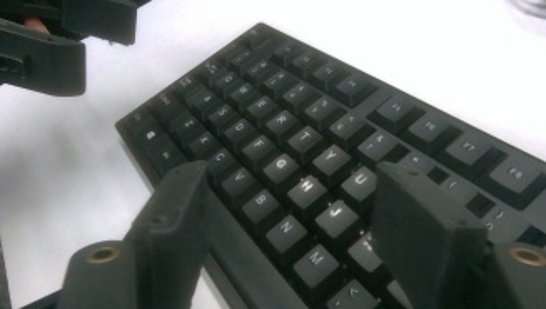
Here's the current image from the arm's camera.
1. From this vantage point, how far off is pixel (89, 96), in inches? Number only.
11.8
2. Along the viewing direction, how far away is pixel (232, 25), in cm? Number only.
31.4
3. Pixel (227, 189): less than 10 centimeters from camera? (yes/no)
no
